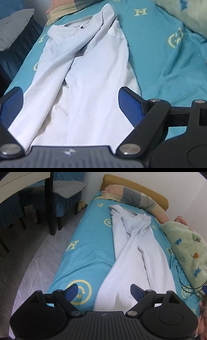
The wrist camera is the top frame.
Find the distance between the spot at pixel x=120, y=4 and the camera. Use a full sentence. In this image, the depth of the spot at pixel x=120, y=4 is roughly 0.733m.
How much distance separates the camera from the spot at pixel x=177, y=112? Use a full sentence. The camera depth at the spot at pixel x=177, y=112 is 0.093m.
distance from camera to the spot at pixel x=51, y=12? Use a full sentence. The spot at pixel x=51, y=12 lies at roughly 0.859m from the camera.
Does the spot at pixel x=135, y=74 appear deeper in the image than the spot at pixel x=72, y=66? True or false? False
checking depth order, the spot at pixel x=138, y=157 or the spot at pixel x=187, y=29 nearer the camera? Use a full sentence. For the spot at pixel x=138, y=157 versus the spot at pixel x=187, y=29, closer to the camera is the spot at pixel x=138, y=157.
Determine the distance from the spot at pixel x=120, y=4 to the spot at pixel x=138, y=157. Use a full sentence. The spot at pixel x=120, y=4 and the spot at pixel x=138, y=157 sit about 0.745m from each other.
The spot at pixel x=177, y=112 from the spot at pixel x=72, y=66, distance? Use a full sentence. Taking depth into account, the spot at pixel x=177, y=112 and the spot at pixel x=72, y=66 are 0.428m apart.
